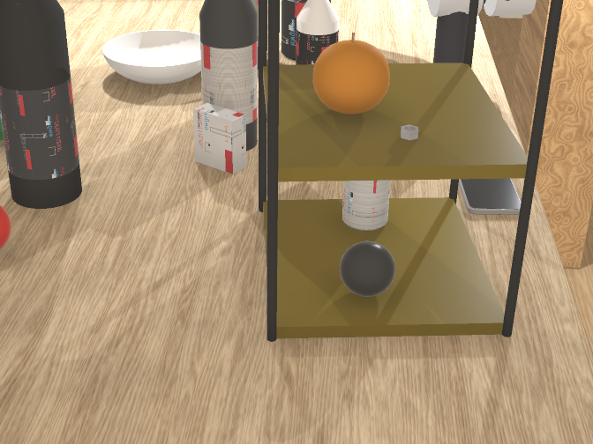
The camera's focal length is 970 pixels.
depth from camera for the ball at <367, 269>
962 millimetres.
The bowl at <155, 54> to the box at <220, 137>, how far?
442 millimetres.
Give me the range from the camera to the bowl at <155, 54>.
1637 millimetres.
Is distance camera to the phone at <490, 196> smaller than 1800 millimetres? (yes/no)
Yes.
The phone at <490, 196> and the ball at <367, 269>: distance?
309 millimetres.
